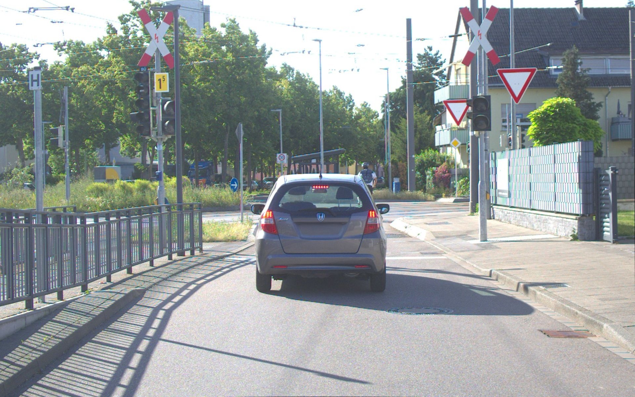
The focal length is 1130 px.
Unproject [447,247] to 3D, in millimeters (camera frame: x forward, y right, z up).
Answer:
(23332, 2725, -1096)

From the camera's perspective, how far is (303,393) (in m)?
8.04

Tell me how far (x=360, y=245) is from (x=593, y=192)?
373 inches

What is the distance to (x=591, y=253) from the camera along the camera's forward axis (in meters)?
19.3

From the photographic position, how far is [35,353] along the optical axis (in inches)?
352

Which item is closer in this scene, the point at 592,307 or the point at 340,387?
the point at 340,387

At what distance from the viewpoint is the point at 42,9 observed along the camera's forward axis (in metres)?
27.6

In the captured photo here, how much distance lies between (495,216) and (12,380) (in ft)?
80.1

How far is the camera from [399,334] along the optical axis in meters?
10.9

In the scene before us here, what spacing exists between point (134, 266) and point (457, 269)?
5327mm

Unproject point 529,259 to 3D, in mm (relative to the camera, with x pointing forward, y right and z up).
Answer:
(19087, 3602, -1086)

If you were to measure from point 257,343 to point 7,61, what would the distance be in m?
71.8

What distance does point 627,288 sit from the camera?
13.7 m

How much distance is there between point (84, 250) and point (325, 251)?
2.88 meters

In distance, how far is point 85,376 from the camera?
8608mm

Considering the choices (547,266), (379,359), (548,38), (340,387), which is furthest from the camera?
(548,38)

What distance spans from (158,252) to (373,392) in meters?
10.4

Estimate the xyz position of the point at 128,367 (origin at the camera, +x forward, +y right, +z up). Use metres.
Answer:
(8.97, -1.48, -1.36)

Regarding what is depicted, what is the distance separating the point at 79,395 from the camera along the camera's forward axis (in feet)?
25.9

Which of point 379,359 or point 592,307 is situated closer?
point 379,359

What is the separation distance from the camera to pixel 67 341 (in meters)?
9.67

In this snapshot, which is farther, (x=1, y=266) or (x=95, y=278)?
(x=95, y=278)

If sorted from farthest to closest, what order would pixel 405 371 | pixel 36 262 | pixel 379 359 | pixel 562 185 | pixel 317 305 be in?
1. pixel 562 185
2. pixel 317 305
3. pixel 36 262
4. pixel 379 359
5. pixel 405 371
